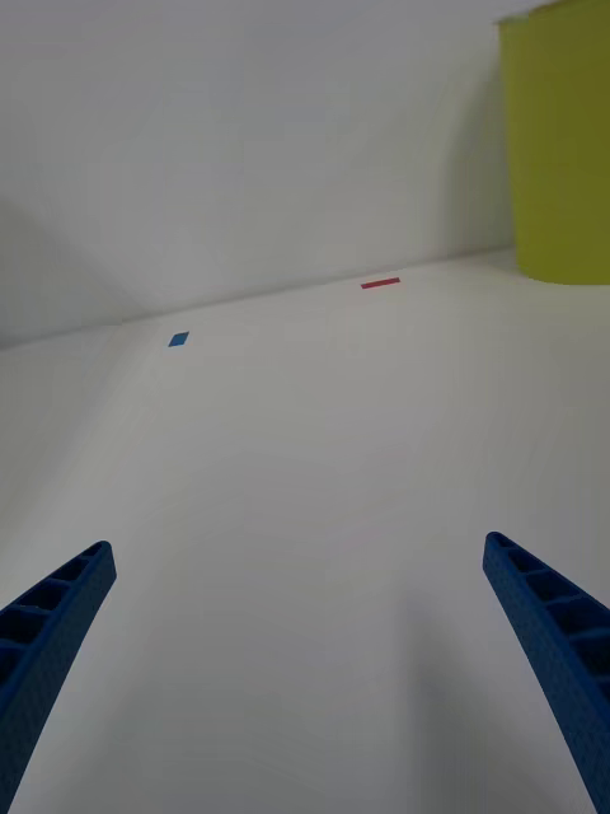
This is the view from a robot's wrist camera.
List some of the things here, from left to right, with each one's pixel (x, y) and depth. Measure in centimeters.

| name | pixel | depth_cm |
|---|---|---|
| blue tape piece | [179, 338] | 56.2 |
| yellow cylindrical container | [555, 57] | 39.3 |

